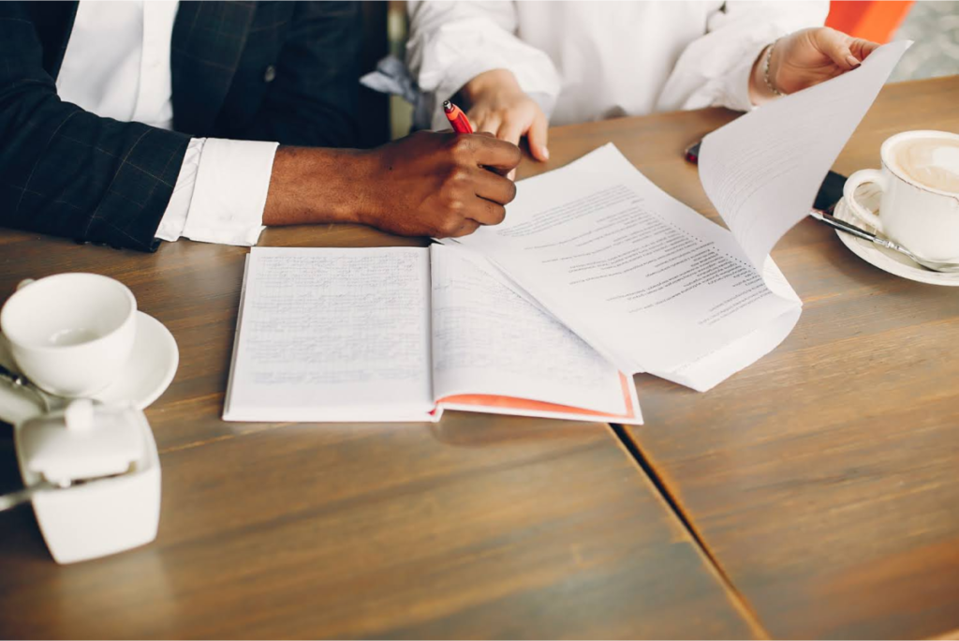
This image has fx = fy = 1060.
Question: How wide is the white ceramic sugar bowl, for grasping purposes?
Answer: I'd put it at 76 millimeters.

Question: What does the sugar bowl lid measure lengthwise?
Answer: I'd guess 72 millimeters.

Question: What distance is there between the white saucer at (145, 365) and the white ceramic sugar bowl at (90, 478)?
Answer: Roughly 129 millimeters in a straight line.

